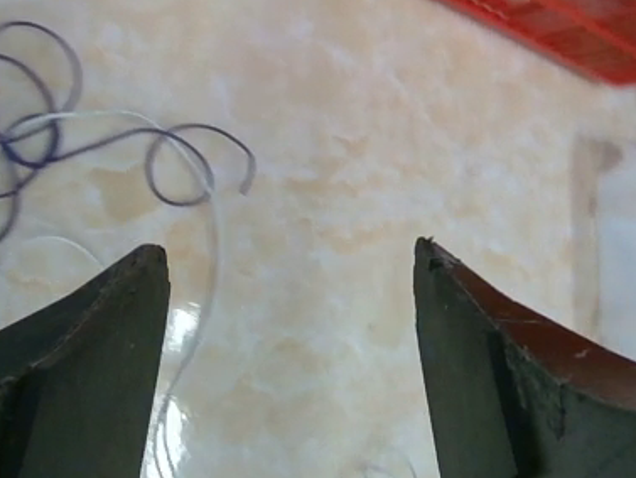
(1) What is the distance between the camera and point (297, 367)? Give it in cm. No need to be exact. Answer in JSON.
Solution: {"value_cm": 38}
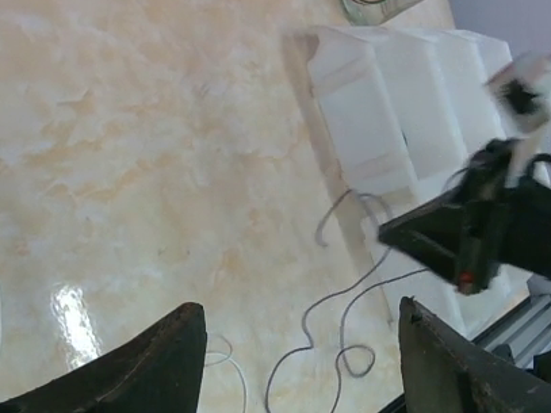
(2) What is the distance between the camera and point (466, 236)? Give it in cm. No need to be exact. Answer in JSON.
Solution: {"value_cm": 36}
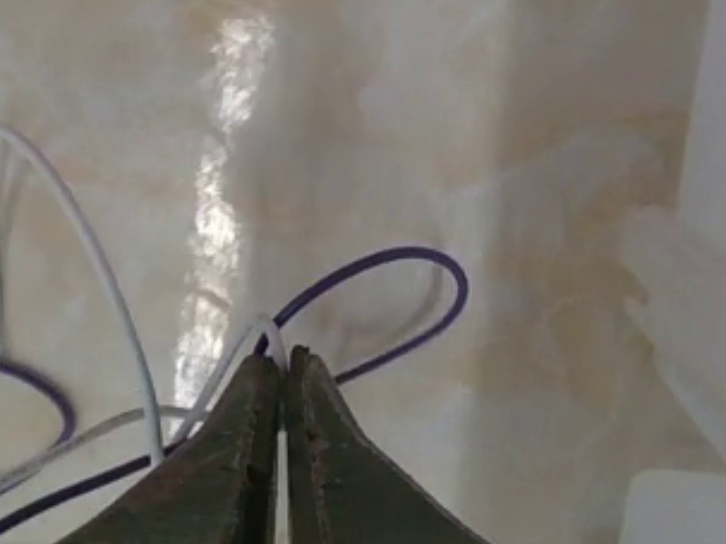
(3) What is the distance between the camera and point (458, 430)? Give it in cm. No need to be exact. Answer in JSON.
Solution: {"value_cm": 18}
